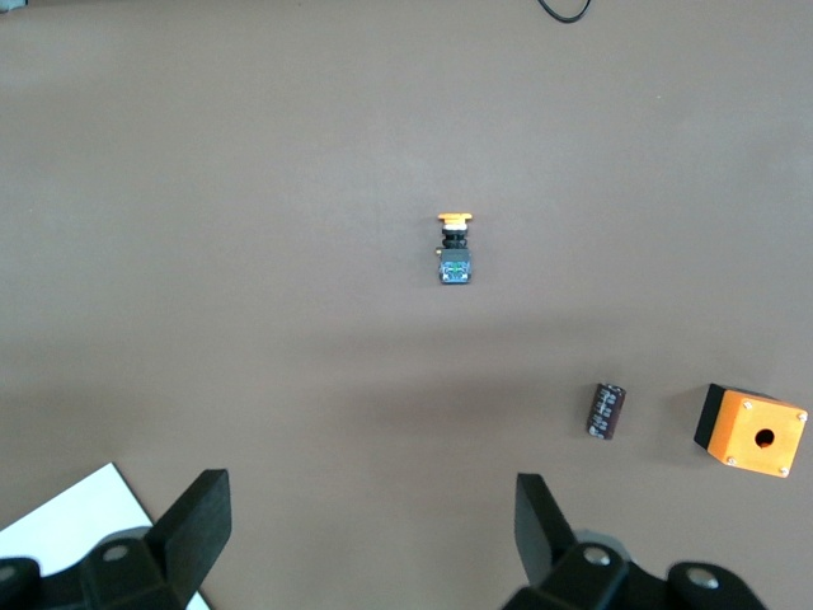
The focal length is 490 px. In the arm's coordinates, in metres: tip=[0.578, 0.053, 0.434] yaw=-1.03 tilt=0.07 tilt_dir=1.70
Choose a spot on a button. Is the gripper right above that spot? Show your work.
Button: at (454, 248)
Spot straight below the gripper: (420, 324)
Offset right in the image ≈ 0.040 m
Offset up in the image ≈ 0.089 m
Image right, in the arm's axes = (cos(yaw), sin(yaw)) = (cos(-1.03), sin(-1.03)) = (0.515, -0.857)
Image up, in the arm's axes = (-sin(yaw), cos(yaw)) = (0.857, 0.515)
Move = offset right * image right + offset up * image up = 0.040 * (0.515, -0.857) + 0.089 * (0.857, 0.515) = (0.097, 0.012) m
Target = tip + move = (0.578, 0.053) + (0.097, 0.012) = (0.675, 0.065) m
Length of the move = sqrt(0.097^2 + 0.012^2) = 0.098 m
Lined up (within 0.02 m)? 0.098 >= 0.02, so no
